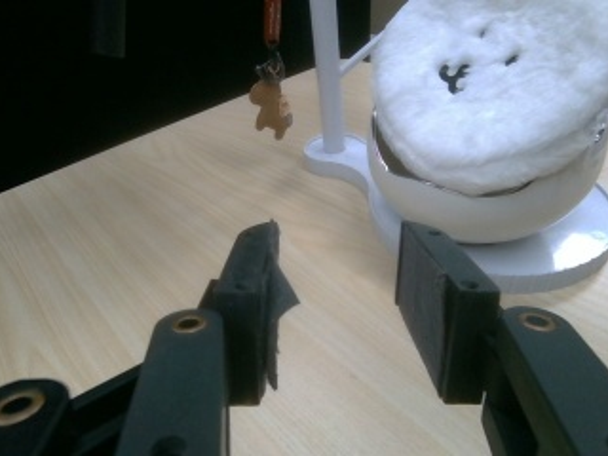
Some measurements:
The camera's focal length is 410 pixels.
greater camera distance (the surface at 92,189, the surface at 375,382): The surface at 92,189
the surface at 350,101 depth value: 0.497 meters
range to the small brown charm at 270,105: 0.373 meters
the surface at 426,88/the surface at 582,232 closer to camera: The surface at 426,88
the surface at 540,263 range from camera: 0.245 meters
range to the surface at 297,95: 0.530 meters
